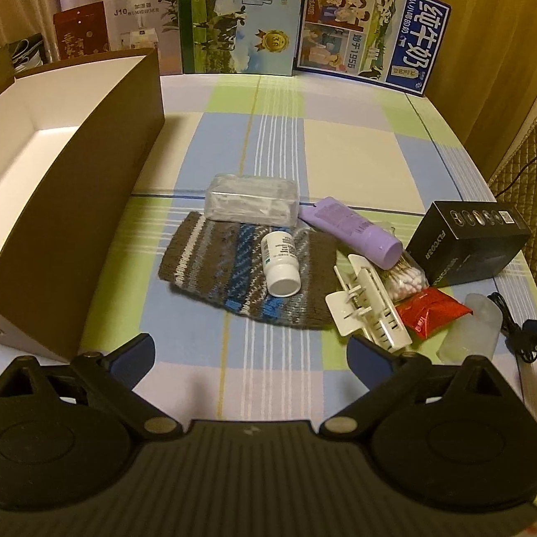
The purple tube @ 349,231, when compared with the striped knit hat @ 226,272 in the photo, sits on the right.
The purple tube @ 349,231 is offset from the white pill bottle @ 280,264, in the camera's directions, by 6.5 centimetres right, 2.9 centimetres up and 3.6 centimetres forward.
